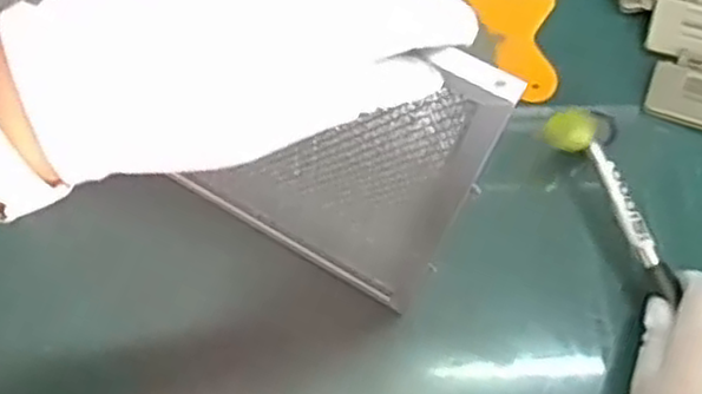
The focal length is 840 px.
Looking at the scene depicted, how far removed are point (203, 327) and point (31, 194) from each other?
29.8cm

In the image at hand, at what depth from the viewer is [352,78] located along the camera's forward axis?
0.940 ft

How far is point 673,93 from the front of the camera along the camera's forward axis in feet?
1.983

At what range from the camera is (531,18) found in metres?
0.630

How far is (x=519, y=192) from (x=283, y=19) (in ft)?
1.272

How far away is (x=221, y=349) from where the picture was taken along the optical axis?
21.86 inches

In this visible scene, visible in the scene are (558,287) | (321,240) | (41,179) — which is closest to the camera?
(41,179)

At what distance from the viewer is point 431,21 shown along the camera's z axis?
0.946ft

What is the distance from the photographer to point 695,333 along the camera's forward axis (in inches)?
19.14

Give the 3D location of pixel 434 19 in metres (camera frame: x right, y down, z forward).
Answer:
(0.029, -0.062, 0.289)

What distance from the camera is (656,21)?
2.039 feet

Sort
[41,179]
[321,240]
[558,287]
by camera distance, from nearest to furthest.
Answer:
[41,179] → [321,240] → [558,287]

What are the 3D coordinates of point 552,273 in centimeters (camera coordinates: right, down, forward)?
(14.5, 5.5, 61.3)

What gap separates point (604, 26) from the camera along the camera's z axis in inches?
25.29

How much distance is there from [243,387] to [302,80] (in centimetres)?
31.6

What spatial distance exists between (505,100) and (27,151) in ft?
0.517

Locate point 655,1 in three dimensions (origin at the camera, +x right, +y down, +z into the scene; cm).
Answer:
(22.5, -14.5, 62.3)

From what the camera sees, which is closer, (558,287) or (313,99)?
(313,99)

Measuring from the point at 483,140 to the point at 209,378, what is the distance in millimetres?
311

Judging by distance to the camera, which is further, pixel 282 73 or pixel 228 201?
pixel 228 201

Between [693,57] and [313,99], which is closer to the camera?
[313,99]

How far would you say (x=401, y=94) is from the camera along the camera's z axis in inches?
11.35

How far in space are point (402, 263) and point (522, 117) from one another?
0.212 meters
